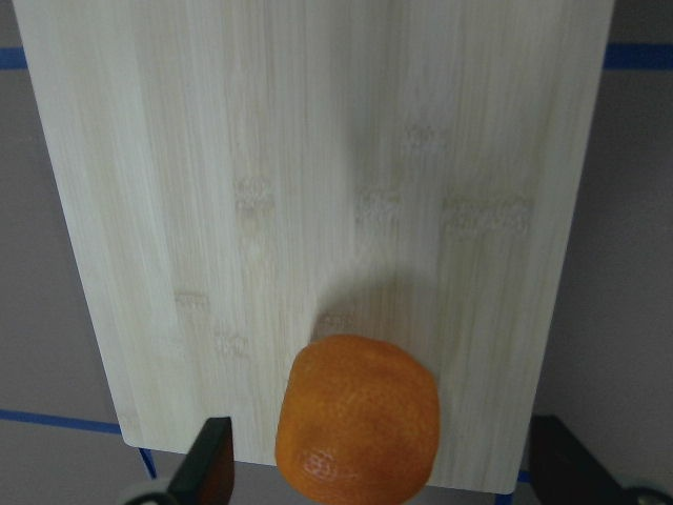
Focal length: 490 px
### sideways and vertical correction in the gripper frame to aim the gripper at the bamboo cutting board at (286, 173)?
To line the gripper up with the bamboo cutting board at (286, 173) in its own frame, it should move 36 mm to the left and 87 mm up.

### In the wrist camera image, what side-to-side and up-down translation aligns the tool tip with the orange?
You'd go 5 mm to the left and 18 mm down.

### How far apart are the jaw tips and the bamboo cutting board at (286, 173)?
Distance is 114 mm.

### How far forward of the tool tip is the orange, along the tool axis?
Roughly 34 mm ahead of the tips.

